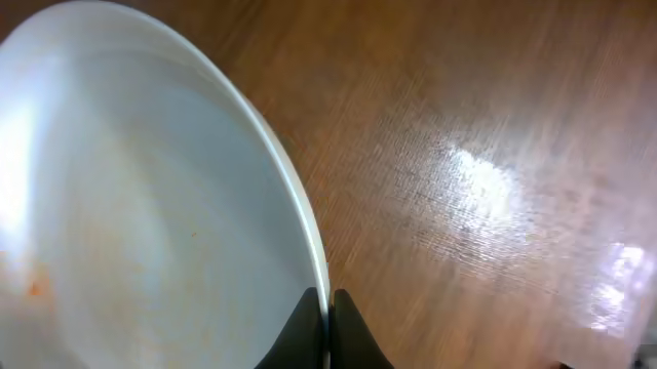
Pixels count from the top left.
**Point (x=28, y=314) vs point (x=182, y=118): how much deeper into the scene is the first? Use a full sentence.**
Point (x=28, y=314) is farther from the camera than point (x=182, y=118) by 1.0 inches.

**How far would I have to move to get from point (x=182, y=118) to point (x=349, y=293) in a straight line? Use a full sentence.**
Point (x=182, y=118) and point (x=349, y=293) are 6.4 inches apart.

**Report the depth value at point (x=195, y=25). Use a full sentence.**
The depth at point (x=195, y=25) is 8.6 inches.

